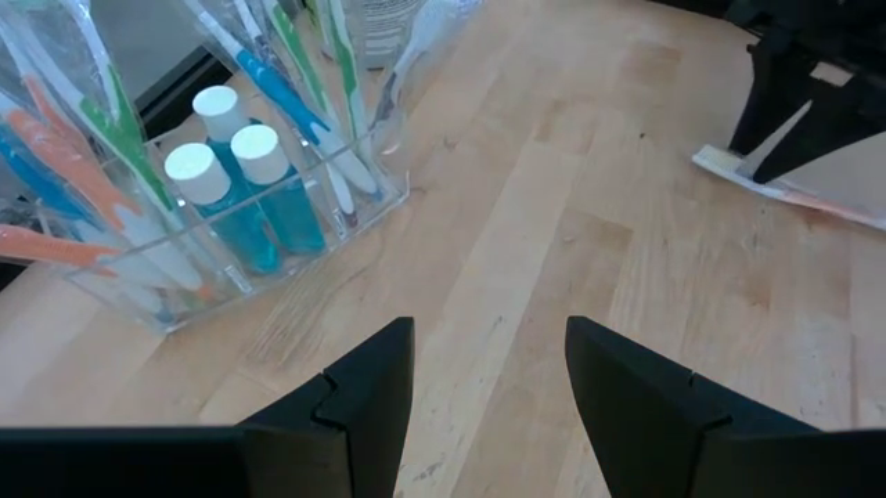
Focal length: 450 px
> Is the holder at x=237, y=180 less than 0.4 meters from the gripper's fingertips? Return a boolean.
true
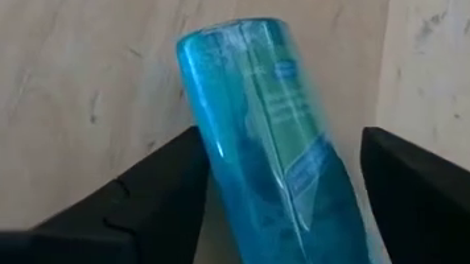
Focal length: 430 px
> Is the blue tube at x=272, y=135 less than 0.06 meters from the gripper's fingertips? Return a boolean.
true
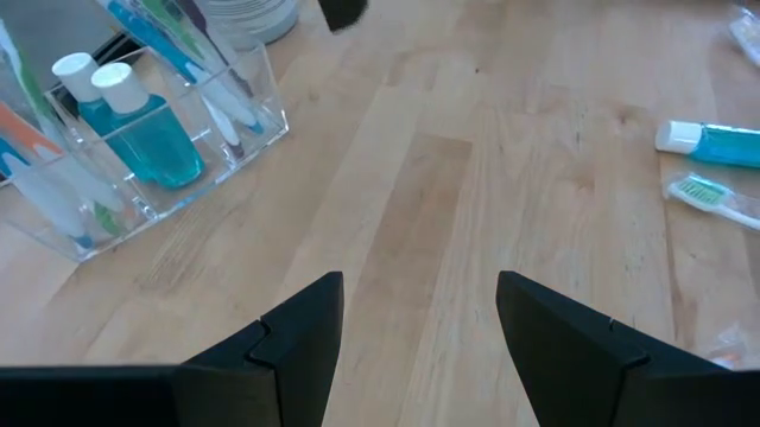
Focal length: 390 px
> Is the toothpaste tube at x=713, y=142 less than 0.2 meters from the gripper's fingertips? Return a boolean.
false
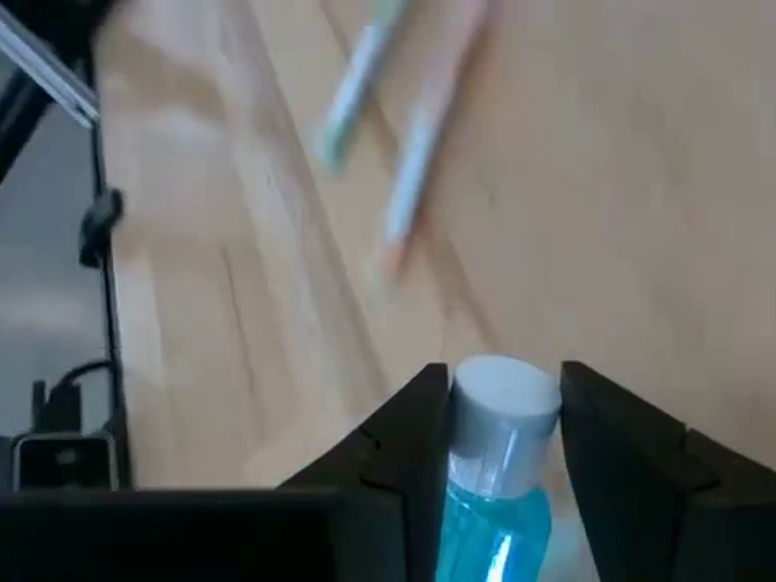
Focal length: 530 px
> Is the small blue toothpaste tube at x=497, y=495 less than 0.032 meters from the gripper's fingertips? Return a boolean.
true
